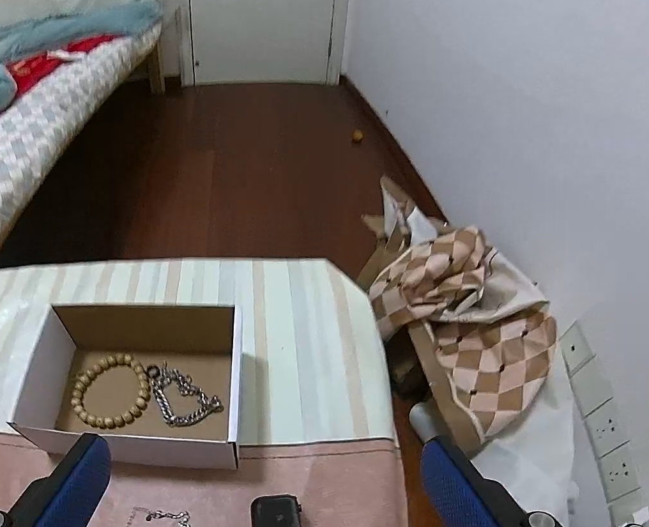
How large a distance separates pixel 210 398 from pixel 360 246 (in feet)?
2.996

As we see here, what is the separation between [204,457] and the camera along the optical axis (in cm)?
25.1

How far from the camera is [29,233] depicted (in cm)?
103.7

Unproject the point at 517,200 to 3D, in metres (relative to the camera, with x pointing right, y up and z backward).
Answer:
(0.462, 0.163, -0.856)

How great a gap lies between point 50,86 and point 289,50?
1.535 m

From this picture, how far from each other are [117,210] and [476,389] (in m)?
1.157

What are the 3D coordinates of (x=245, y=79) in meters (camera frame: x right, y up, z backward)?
(-0.425, 1.115, -2.143)

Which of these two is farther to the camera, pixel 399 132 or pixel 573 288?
pixel 399 132

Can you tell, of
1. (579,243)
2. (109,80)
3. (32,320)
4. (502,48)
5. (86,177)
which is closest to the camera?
(32,320)

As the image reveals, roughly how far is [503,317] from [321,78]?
198.1 centimetres

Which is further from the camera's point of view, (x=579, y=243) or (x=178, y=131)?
(x=178, y=131)

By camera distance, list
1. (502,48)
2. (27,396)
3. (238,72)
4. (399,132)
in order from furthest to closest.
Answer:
(238,72)
(399,132)
(502,48)
(27,396)

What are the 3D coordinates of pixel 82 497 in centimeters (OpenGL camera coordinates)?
(-5.7, -5.5, -6.9)

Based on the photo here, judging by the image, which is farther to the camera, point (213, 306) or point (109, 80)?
point (109, 80)

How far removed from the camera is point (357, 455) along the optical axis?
30.2cm

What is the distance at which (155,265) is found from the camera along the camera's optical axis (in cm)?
42.5

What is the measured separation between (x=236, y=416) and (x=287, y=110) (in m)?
1.848

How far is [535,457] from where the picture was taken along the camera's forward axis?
56.4 centimetres

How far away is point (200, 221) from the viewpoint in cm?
116.9

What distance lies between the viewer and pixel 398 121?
154.2 cm

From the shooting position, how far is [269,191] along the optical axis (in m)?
1.325

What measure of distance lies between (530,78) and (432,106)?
1.743ft

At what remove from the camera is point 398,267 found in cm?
78.6
